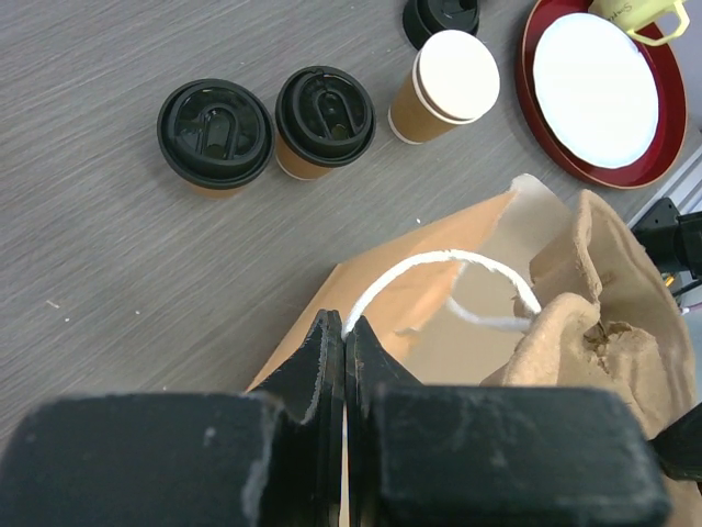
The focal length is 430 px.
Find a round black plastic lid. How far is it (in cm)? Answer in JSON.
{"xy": [425, 17], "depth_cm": 49.1}
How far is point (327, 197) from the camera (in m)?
0.463
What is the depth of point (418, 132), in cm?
46.3
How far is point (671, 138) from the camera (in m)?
0.629
